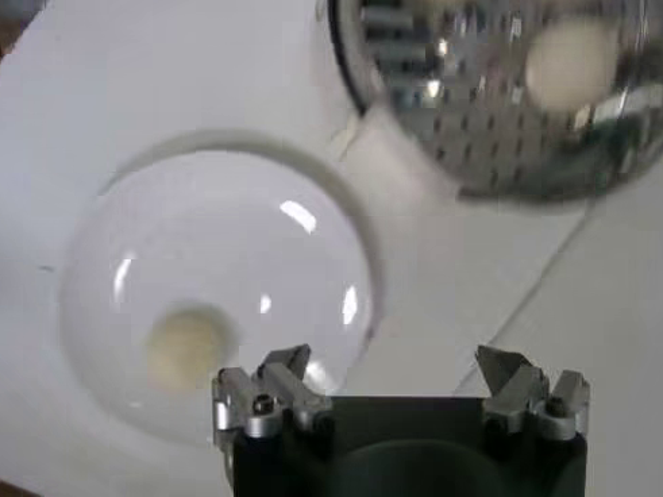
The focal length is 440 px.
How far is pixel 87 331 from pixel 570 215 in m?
0.576

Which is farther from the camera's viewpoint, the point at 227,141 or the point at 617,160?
the point at 227,141

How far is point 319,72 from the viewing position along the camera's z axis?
46.6cm

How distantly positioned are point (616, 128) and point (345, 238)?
27.4cm

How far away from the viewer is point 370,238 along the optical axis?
0.509m

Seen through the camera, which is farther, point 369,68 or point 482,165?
point 482,165

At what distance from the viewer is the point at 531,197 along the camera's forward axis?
306 millimetres

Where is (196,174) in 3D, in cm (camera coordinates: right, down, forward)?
(-13.1, -7.2, 44.8)

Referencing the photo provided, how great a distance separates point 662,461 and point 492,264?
0.865 ft

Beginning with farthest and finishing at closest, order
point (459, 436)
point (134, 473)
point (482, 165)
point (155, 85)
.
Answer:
point (134, 473)
point (155, 85)
point (482, 165)
point (459, 436)

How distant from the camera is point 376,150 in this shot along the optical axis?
11.64 inches

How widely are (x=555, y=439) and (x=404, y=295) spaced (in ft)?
1.286

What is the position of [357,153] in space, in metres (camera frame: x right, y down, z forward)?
(0.018, -0.065, 0.300)

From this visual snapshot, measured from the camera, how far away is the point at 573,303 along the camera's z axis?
0.507m

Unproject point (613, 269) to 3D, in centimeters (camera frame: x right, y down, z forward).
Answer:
(33.7, 2.5, 49.6)

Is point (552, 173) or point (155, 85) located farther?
point (155, 85)

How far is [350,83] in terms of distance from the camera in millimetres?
330

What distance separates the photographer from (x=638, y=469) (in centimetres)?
36.5

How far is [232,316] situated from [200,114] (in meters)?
0.213

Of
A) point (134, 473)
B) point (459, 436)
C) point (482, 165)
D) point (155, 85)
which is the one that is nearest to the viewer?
point (459, 436)

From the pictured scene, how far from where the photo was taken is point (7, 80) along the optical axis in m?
0.427

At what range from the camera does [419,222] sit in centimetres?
51.5

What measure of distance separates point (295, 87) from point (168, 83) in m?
0.123
